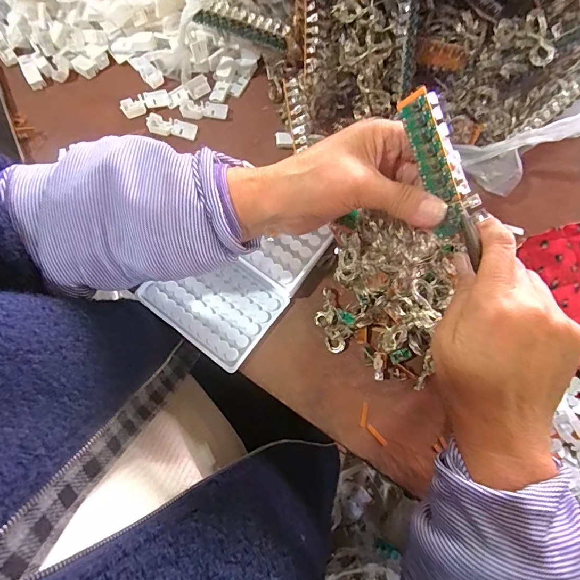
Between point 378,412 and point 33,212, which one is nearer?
point 33,212

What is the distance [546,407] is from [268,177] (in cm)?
23.1

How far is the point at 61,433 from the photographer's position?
0.754 feet

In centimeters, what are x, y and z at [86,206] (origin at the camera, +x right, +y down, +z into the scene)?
(-13.9, -5.7, 26.0)

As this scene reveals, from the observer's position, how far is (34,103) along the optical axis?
469 mm

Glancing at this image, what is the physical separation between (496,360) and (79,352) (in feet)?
0.87

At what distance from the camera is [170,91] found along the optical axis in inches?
18.63

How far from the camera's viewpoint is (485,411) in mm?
238

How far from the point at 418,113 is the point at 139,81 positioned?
384mm

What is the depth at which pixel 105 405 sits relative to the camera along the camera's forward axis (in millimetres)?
265

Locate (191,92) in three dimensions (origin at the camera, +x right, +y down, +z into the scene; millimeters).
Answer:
(-120, -239, 465)

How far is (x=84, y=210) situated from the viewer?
260 mm

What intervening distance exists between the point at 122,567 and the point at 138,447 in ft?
0.38

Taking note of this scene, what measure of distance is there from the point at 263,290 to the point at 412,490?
22.8 cm

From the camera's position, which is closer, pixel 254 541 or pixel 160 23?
pixel 254 541

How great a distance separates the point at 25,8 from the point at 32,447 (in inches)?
20.96

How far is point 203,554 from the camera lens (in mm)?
237

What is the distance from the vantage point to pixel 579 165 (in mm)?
452

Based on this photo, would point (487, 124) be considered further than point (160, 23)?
No

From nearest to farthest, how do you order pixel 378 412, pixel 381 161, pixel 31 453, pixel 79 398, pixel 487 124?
pixel 31 453 → pixel 79 398 → pixel 381 161 → pixel 378 412 → pixel 487 124

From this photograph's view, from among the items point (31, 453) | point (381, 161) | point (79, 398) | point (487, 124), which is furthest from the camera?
point (487, 124)

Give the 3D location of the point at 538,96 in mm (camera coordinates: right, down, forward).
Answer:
(267, -208, 423)

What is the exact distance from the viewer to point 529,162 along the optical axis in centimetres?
44.7
